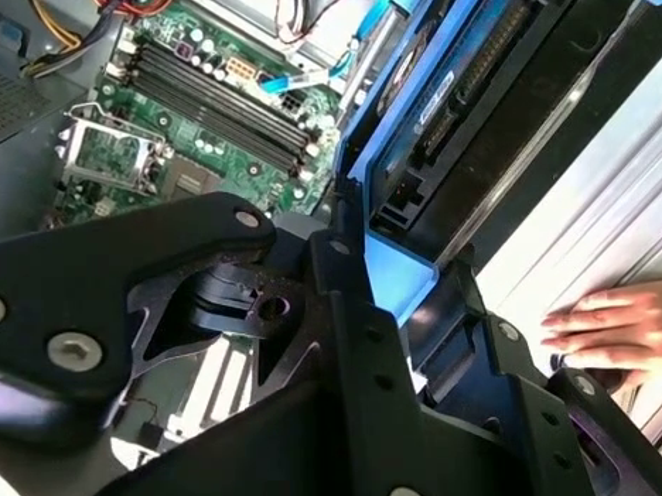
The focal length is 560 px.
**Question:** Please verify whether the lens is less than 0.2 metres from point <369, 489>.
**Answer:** Yep.

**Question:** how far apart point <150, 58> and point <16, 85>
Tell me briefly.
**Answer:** I get 0.090 metres.

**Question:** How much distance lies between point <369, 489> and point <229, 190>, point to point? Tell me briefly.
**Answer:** 0.407 metres or so.

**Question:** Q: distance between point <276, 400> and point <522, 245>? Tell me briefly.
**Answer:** Estimated: 0.429 metres.

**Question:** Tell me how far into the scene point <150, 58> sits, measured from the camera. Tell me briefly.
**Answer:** Somewhere near 0.401 metres.

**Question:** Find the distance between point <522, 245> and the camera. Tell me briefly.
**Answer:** Point <522, 245> sits about 0.471 metres away.

